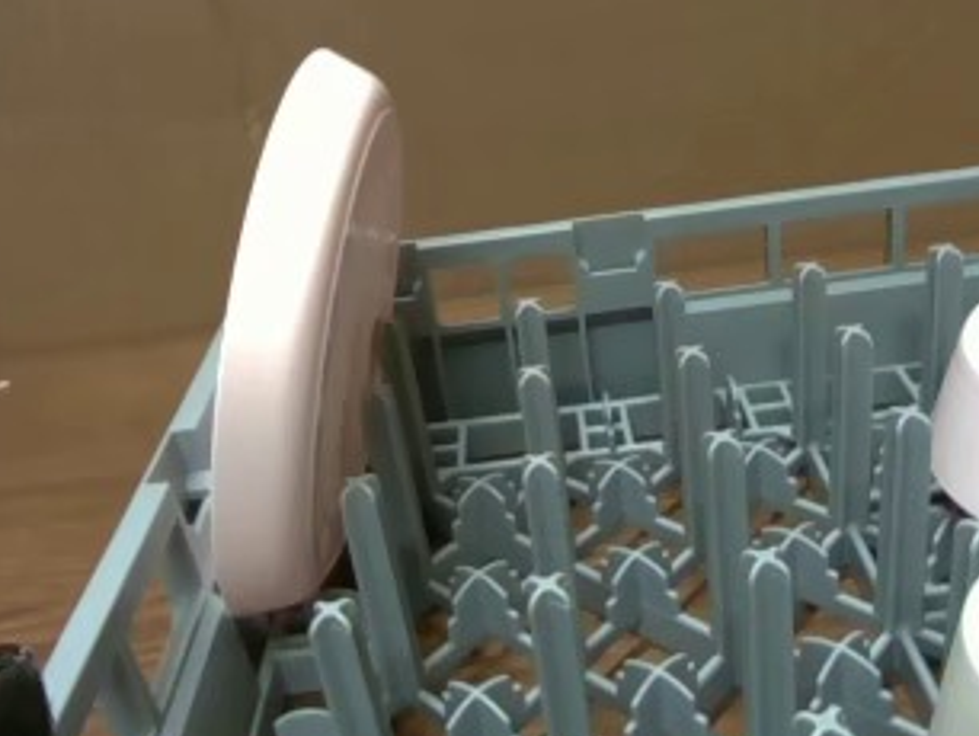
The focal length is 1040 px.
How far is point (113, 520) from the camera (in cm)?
46.5
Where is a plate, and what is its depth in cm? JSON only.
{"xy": [308, 337], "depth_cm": 26.2}
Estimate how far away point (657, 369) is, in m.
0.45
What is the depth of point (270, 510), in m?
0.27
